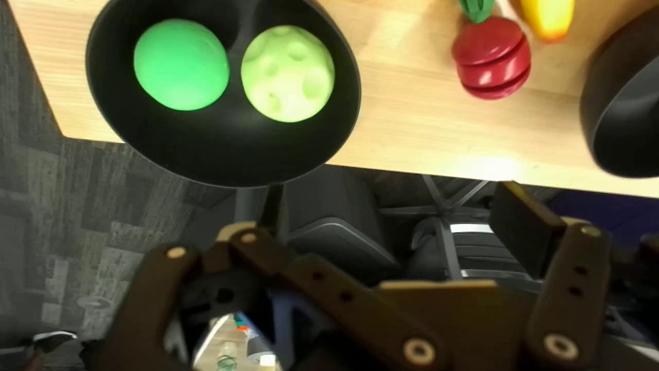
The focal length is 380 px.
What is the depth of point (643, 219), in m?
1.710
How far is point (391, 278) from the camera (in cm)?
159.1
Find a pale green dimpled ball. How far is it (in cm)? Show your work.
Location: (287, 68)
Opposite edges: (287, 26), (287, 122)
Span in pixels = 122 - 26 = 96 px
Physical span ≈ 6.1 cm
Depth = focal length × physical span / span in pixels = 380 × 6.1 / 96 = 24.1 cm
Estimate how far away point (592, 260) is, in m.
0.094
